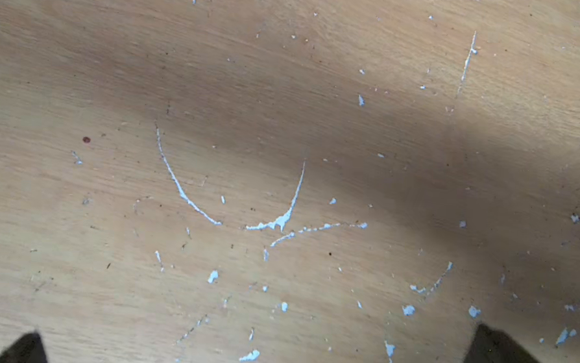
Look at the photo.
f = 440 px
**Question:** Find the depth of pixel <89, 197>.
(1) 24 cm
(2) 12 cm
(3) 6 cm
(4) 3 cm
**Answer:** (1) 24 cm

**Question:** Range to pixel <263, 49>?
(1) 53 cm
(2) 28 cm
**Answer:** (2) 28 cm

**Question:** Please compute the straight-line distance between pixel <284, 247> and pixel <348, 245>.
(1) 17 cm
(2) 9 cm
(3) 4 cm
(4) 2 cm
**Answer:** (3) 4 cm

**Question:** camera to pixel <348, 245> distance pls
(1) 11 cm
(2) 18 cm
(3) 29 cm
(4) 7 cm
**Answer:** (3) 29 cm

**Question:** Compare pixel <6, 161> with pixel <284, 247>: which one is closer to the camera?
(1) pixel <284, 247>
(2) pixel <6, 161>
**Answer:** (2) pixel <6, 161>

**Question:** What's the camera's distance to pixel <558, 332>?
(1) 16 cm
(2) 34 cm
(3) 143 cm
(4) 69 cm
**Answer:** (2) 34 cm

